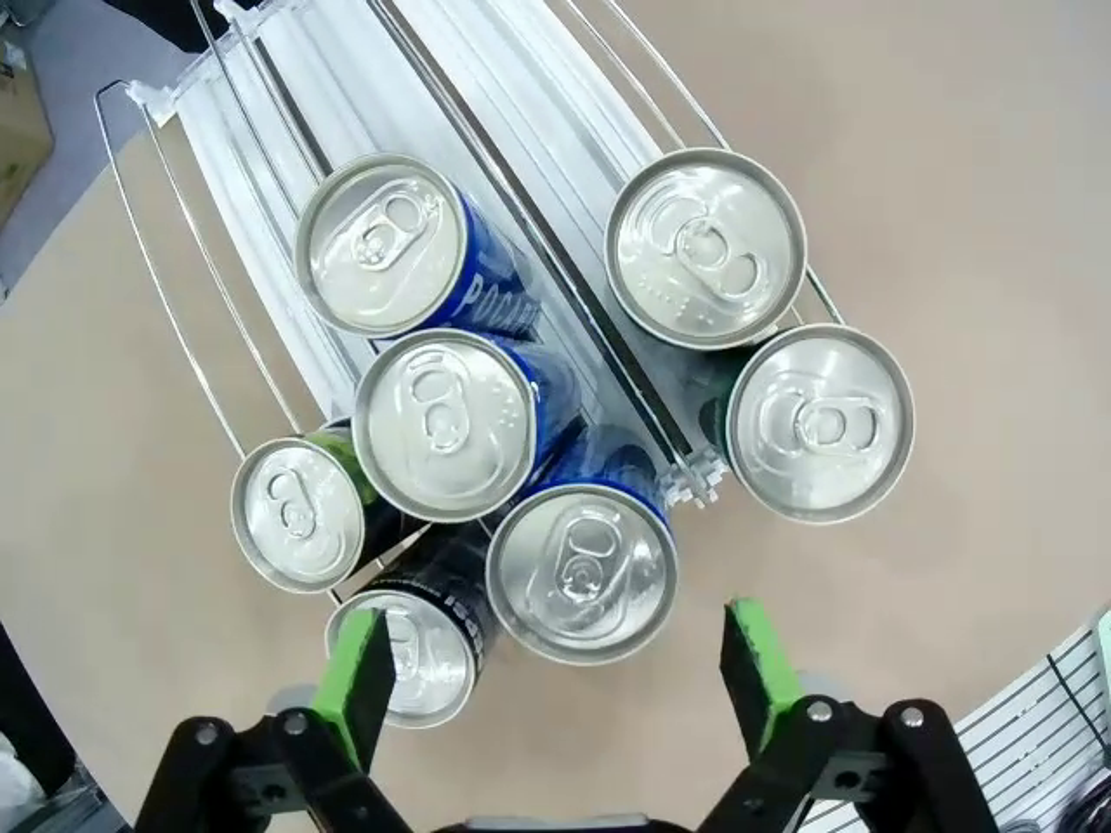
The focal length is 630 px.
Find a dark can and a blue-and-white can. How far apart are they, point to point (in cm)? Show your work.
Dark can: at (429, 594), depth ≈ 18.9 cm
Blue-and-white can: at (460, 412), depth ≈ 16.2 cm
Difference across the image ≈ 5.9 cm
Depth difference = 18.9 − 16.2 = 2.7 cm
Distance = √(difference across the image² + depth difference²) = √(5.9² + 2.7²) = 6.5 cm
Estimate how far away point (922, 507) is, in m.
0.285
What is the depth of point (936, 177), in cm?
26.4
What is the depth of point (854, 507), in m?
0.152
